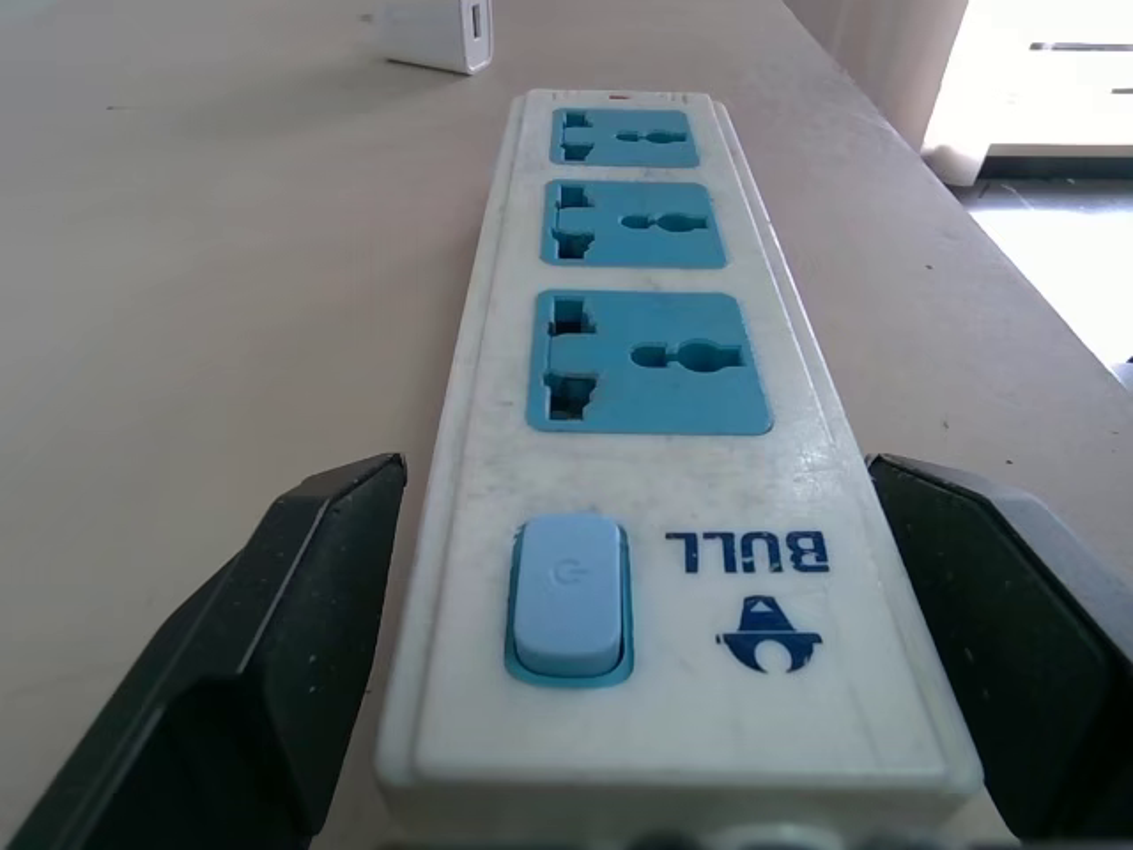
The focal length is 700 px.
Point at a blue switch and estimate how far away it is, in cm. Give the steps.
Location: (570, 594)
Edges: (568, 514), (568, 686)
Size in pixels = 686 − 514 = 172 px
True size ≈ 1.9 cm
Depth = focal length × true size / size in pixels = 700 × 1.9 / 172 = 7.7 cm
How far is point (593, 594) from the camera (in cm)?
7.1
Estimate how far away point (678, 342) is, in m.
0.106
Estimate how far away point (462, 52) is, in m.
0.268
